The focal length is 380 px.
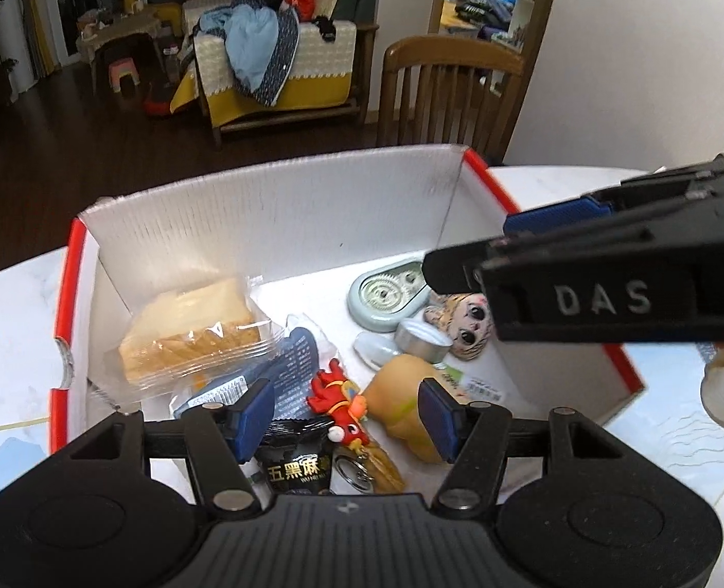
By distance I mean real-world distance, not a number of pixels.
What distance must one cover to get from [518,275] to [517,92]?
106.4 centimetres

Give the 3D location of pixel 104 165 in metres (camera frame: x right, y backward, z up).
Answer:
(-1.280, -1.531, 0.647)

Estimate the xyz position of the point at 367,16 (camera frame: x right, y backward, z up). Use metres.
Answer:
(0.040, -1.441, 1.280)

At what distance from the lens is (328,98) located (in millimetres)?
1589

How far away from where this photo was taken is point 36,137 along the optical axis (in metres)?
1.732

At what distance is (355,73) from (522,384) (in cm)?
176.7

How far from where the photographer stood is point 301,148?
1.641 metres

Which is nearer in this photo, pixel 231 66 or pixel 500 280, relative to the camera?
pixel 500 280

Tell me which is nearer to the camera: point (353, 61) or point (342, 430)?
point (342, 430)

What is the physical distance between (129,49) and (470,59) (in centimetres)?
277.9

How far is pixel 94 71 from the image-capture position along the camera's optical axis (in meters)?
1.969

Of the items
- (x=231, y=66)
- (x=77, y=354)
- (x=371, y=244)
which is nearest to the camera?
(x=77, y=354)

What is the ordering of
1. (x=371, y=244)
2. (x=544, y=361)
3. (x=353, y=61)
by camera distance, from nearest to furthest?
(x=544, y=361) → (x=371, y=244) → (x=353, y=61)

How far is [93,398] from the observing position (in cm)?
15.5

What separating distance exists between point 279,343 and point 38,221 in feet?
5.969

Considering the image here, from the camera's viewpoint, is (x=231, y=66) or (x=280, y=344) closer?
(x=280, y=344)

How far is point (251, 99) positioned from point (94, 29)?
213.5 centimetres

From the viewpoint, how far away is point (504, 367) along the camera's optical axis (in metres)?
0.271

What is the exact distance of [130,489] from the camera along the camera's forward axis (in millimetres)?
53

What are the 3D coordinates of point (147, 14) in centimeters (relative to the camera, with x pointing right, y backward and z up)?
(-177.4, -221.5, 236.7)

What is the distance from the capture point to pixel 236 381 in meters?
0.181

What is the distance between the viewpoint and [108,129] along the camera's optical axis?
1.750m

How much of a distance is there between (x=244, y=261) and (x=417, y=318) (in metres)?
0.133
